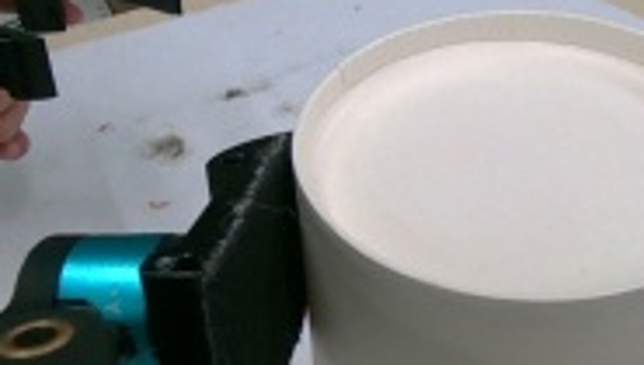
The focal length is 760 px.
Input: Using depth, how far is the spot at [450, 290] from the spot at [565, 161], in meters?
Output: around 0.027 m
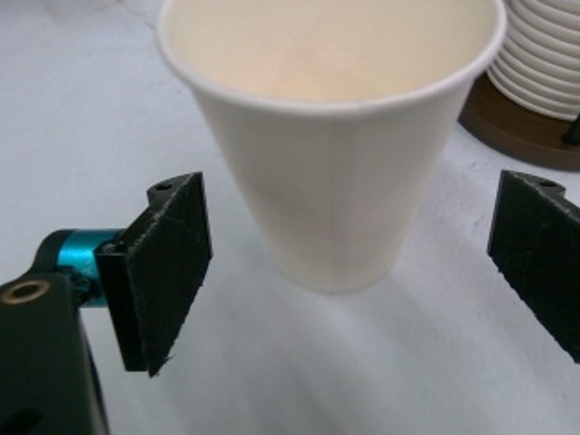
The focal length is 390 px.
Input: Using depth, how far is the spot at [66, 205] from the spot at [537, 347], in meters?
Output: around 0.196 m
